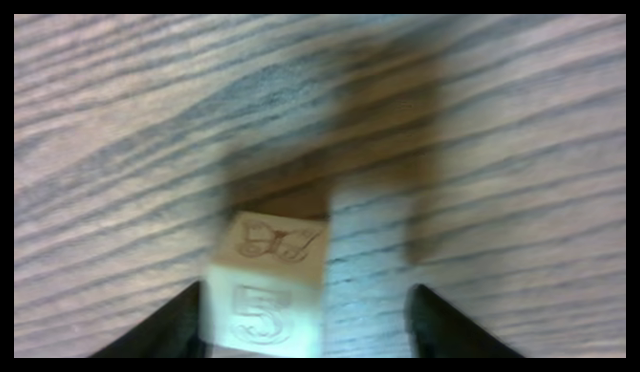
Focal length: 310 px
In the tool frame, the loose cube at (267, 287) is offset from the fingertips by 1.2 centimetres to the left, 1.5 centimetres up and 1.1 centimetres back.
